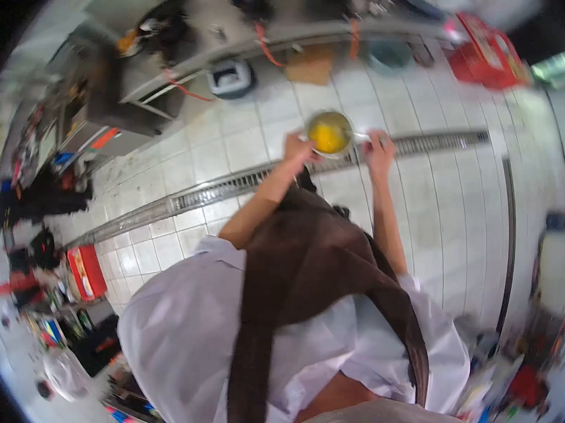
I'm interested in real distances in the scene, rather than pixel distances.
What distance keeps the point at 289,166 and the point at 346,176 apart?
1.130m

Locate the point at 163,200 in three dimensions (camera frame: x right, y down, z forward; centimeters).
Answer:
(-102.0, -9.7, 165.6)

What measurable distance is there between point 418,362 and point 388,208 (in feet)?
1.214

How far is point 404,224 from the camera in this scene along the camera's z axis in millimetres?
1451

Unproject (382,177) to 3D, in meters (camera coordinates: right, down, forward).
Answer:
(0.234, -0.082, 0.468)

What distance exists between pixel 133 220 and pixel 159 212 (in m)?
0.360

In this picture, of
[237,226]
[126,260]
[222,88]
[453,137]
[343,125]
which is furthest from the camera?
[126,260]

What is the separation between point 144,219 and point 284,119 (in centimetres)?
147.9

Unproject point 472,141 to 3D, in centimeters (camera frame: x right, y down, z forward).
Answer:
(168.5, -65.9, 130.8)

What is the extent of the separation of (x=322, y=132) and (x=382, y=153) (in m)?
0.177

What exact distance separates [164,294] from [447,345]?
0.297 meters

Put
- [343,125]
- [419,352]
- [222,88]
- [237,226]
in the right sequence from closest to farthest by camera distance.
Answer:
[419,352] → [237,226] → [343,125] → [222,88]

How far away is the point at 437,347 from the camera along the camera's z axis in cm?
15.4

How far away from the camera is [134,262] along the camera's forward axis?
176.1cm

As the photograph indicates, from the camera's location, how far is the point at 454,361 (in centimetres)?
14.0

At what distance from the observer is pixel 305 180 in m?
1.521

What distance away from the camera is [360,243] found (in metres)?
0.289

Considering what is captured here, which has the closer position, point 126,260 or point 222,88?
point 222,88

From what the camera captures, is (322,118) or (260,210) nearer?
(260,210)

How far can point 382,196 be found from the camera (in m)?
0.465

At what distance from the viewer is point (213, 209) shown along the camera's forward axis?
5.265 feet

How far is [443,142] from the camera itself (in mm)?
1363

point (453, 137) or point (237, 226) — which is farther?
point (453, 137)
